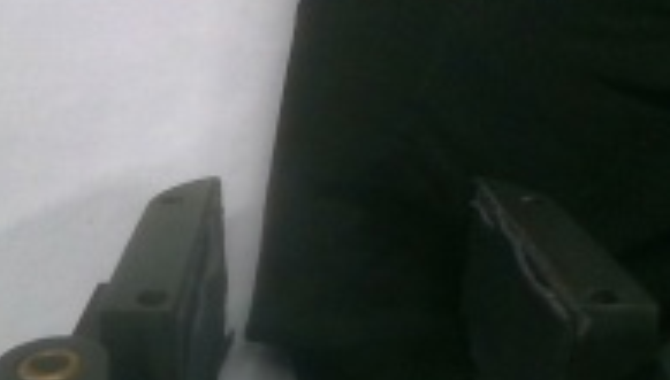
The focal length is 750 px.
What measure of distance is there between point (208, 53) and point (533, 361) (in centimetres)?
7.6

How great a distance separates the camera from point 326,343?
100 mm

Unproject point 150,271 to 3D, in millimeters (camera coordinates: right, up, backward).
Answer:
(-19, -8, -76)

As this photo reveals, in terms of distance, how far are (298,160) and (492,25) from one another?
0.070 metres

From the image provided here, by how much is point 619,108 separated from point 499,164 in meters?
0.038

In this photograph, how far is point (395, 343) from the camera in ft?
0.345

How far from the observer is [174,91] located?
12.3 centimetres

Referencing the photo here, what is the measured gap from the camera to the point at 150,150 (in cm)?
11.8

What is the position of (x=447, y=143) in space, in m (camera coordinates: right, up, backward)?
(0.021, 0.009, -0.143)

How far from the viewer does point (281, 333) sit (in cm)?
9.9

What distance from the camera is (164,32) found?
0.127 metres

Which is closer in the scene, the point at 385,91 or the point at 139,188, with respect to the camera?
the point at 139,188

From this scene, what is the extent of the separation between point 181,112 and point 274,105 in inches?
0.61

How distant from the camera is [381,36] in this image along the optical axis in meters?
0.146

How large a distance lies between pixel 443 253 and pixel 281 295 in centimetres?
3.4

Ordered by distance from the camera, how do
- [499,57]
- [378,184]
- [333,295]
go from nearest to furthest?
1. [333,295]
2. [378,184]
3. [499,57]

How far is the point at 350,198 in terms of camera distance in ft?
0.396

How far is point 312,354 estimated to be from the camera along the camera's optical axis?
0.100 m

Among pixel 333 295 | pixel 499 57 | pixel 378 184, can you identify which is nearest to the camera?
pixel 333 295

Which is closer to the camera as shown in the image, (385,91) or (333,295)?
(333,295)

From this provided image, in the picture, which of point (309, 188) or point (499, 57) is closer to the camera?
point (309, 188)

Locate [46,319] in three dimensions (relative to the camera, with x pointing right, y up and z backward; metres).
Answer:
(-0.041, -0.018, -0.102)

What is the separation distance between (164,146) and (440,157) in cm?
5.1
